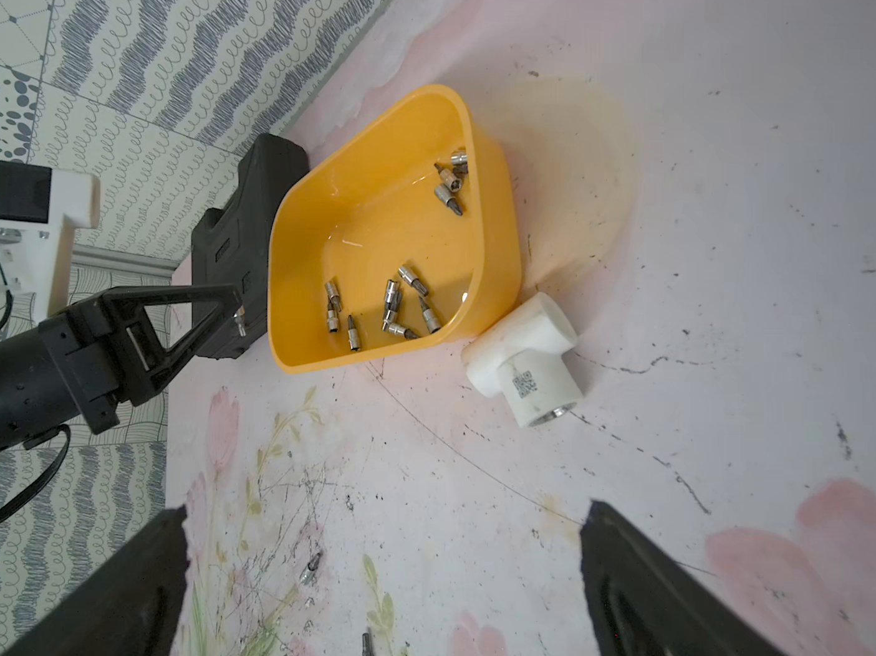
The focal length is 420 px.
(1) Checking alignment with the white fitting seen at (515,366): does the arm go left or right? Tell me briefly.
Solution: Right, I think.
(2) how far do I still have to push forward to be even with the white fitting seen at (515,366)
[centimetres] Tell me briefly.
Solution: Roughly 12.8 centimetres ahead of the tips.
